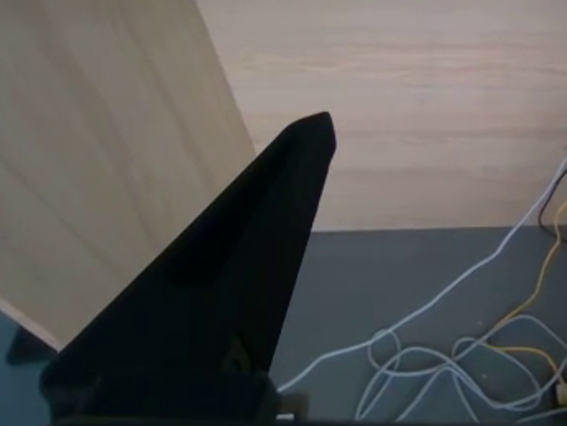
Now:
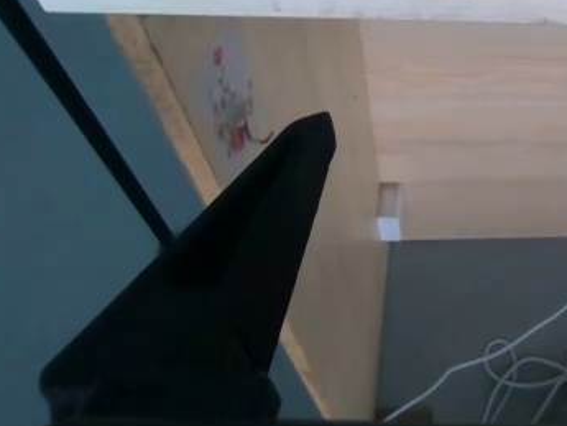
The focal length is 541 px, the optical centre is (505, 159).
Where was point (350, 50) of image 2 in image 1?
[175, 39]
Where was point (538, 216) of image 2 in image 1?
[432, 206]
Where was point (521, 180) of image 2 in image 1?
[405, 169]
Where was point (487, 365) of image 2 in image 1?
[369, 354]
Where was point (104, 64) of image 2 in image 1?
hidden
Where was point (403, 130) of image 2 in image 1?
[271, 120]
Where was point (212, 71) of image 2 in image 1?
out of view
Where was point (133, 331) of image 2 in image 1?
on the gripper
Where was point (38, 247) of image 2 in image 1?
out of view
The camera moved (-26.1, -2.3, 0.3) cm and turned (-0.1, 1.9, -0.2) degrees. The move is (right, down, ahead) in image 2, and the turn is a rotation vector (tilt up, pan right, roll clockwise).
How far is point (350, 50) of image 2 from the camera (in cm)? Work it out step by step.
Same point in image 1: (175, 39)
Lens distortion: small
Without the rotation = (175, 39) rotated by (0.1, -1.9, 0.2) degrees = (150, 34)
Parallax in x = 150 - 350 = -200 px
Pixels from centre = 150 - 505 = -355 px
Depth = (focal length * move right - pixels from centre * move ahead) / parallax = (541 * (-26.1) - (-355) * 0.3) / (-200) = (-14120.1 - (-106.5)) / (-200) = -14013.6 / (-200) = 70.1 cm
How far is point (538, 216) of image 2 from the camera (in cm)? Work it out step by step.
Same point in image 1: (432, 206)
Lens distortion: small
Without the rotation = (432, 206) rotated by (0.1, -1.9, 0.2) degrees = (413, 205)
Parallax in x = 413 - 538 = -125 px
Pixels from centre = 413 - 505 = -92 px
Depth = (focal length * move right - pixels from centre * move ahead) / parallax = (541 * (-26.1) - (-92) * 0.3) / (-125) = (-14120.1 - (-27.6)) / (-125) = -14092.5 / (-125) = 112.7 cm
